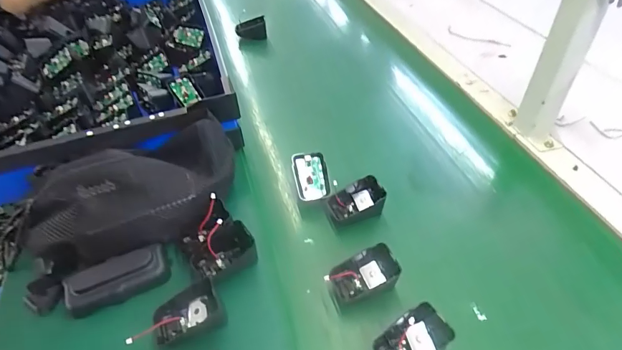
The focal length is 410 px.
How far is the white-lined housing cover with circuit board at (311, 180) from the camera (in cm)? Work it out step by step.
Edges: (305, 153), (315, 201)
True size ~ 6.4 cm
Apparent size = sqrt((315 - 305)**2 + (201 - 153)**2) = 49 px
Distance from the camera = focal length * true size / apparent size = 410 * 6.4 / 49 = 53.6 cm
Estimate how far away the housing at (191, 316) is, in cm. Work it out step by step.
Edges: (153, 335), (223, 305)
True size ~ 7.5 cm
Apparent size = sqrt((223 - 153)**2 + (335 - 305)**2) = 76 px
Distance from the camera = focal length * true size / apparent size = 410 * 7.5 / 76 = 40.5 cm
